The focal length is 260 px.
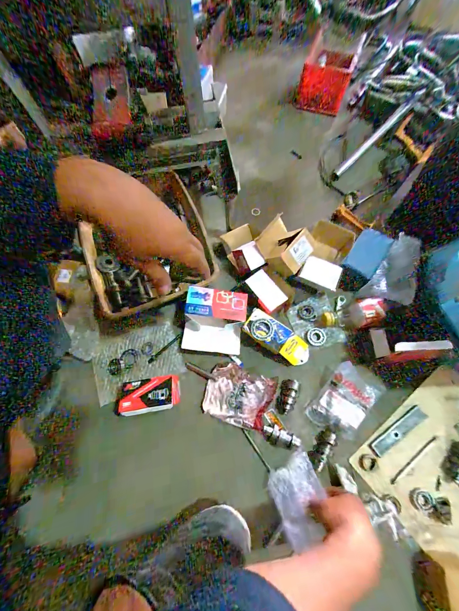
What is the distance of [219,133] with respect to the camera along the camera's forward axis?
534 mm

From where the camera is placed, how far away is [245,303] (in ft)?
1.753

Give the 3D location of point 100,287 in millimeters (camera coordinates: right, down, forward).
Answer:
(-299, -41, 592)

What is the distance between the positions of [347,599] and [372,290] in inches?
19.58

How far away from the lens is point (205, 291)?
1.771 ft

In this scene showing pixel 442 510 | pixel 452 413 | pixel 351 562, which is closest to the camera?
pixel 351 562

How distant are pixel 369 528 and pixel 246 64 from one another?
644 millimetres

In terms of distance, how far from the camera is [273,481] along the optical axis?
1.526 ft

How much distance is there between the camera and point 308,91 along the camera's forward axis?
0.594 m

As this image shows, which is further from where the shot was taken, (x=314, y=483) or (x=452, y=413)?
(x=452, y=413)

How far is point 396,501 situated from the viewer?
455 mm

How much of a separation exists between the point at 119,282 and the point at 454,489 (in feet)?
2.568

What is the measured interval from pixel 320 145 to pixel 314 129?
0.076 metres

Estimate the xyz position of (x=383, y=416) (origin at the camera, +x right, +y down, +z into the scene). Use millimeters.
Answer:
(306, 221, 508)

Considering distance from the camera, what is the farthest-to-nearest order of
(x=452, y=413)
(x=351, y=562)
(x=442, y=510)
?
1. (x=452, y=413)
2. (x=442, y=510)
3. (x=351, y=562)

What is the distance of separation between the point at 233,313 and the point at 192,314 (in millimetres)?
85

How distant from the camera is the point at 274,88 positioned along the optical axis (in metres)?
0.489

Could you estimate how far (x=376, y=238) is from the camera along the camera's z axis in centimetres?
59.0

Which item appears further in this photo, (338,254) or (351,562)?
(338,254)

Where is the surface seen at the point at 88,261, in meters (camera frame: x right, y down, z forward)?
(-0.313, -0.097, 0.568)

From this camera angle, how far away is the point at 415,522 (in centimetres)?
44.2

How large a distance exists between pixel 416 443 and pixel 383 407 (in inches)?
3.20

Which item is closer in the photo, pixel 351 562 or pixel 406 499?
pixel 351 562
